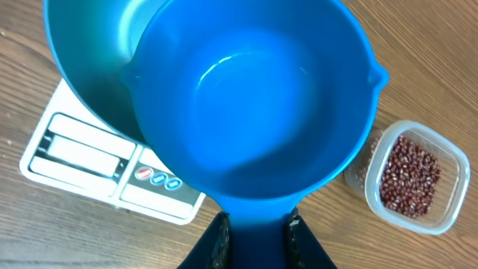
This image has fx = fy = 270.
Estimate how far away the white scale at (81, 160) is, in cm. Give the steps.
Real span: about 12.7 cm
Edges: (38, 123), (156, 217)
Span in the image = sqrt((156 - 38)^2 + (217 - 123)^2) = 151 px
Depth = focal length * real span / span in the image = 270 * 12.7 / 151 = 22.7 cm
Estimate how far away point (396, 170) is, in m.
0.33
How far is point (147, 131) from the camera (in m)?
0.10
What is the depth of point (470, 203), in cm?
48.2
